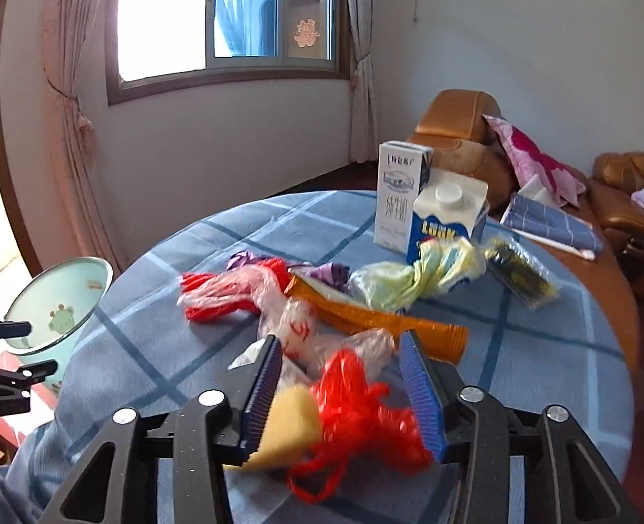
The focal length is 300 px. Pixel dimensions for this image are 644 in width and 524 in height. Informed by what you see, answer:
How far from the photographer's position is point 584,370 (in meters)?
0.184

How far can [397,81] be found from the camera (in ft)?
7.293

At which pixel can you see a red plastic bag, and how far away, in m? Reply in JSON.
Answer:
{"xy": [361, 413], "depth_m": 0.144}

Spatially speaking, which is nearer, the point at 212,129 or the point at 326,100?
the point at 212,129

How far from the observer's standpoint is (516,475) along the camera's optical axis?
0.131 m

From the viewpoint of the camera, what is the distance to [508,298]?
0.289 m

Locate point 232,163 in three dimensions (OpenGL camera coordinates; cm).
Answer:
(-51.1, 55.7, -161.8)

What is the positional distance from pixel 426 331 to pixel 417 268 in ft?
0.298

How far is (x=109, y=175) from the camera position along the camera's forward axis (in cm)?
105.1

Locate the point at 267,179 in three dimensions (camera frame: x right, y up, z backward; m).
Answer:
(-0.354, 0.525, -1.886)

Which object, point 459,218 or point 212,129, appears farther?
point 212,129

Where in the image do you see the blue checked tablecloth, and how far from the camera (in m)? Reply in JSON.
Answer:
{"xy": [184, 334], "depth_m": 0.261}

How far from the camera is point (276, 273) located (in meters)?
0.242

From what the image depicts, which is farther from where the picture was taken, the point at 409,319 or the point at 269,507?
the point at 409,319

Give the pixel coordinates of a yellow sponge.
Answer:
[288, 426]

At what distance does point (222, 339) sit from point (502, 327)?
26.5 cm

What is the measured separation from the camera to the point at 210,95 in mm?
1327

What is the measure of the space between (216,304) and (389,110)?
8.622 feet

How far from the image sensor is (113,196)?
110.0 centimetres

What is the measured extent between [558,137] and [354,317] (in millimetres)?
2535
